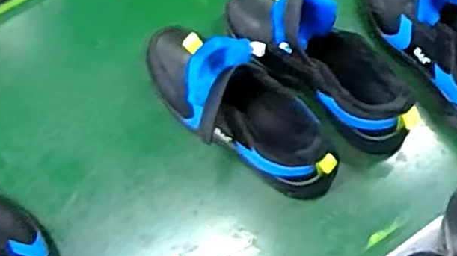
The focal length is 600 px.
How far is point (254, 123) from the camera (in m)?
0.649
